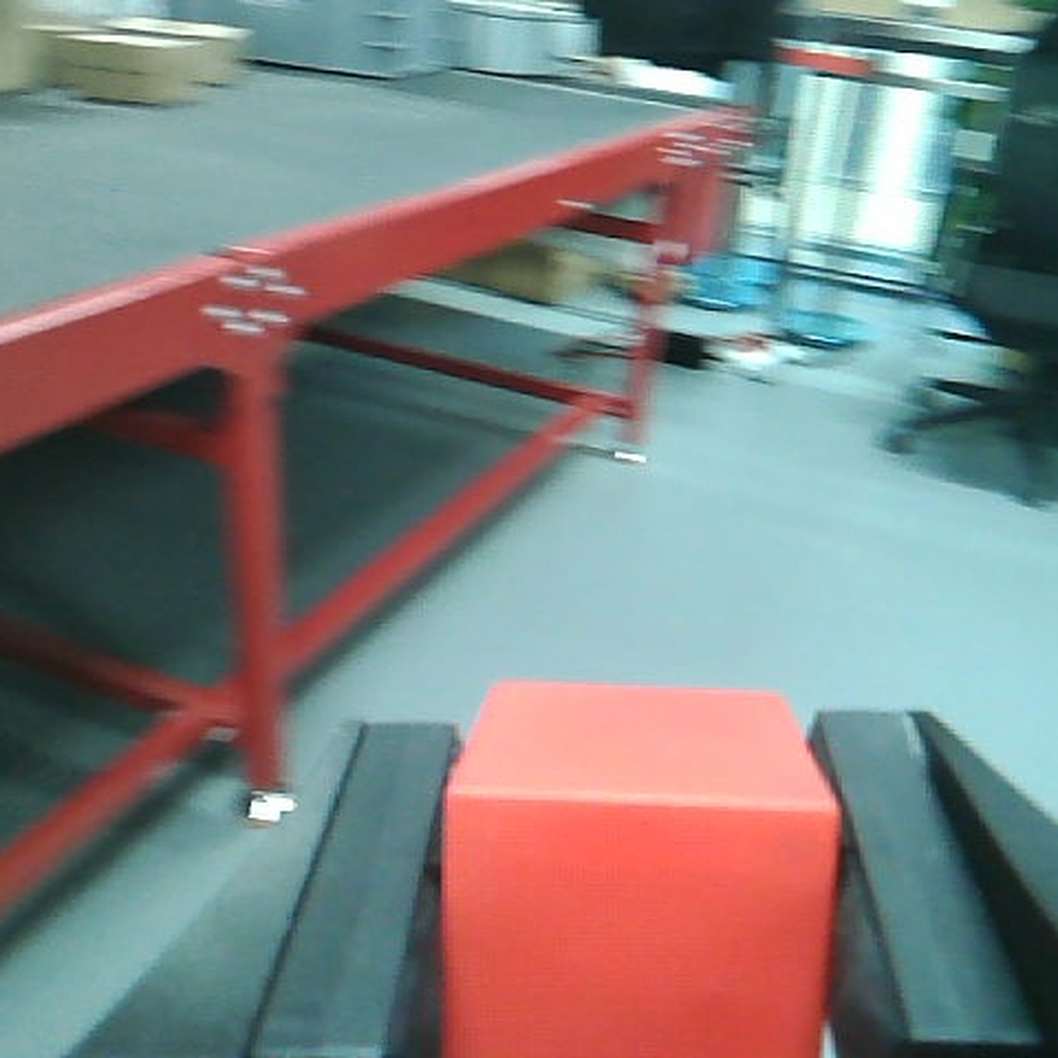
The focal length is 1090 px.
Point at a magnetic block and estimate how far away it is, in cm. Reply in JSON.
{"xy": [644, 832], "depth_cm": 9.3}
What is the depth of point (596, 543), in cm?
221.0
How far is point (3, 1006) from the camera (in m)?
1.212
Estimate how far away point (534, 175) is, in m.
1.752
